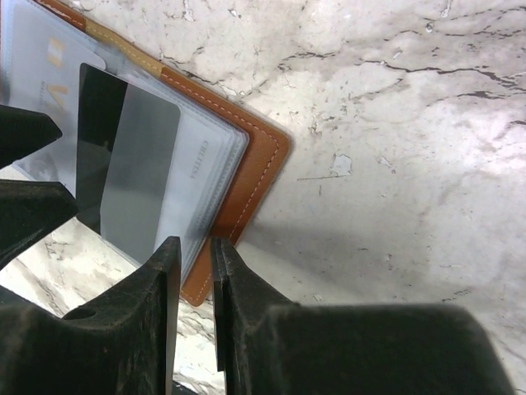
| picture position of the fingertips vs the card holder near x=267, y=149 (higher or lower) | lower |
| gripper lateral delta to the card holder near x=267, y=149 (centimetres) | 3 right |
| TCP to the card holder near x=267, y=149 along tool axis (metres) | 0.02 |
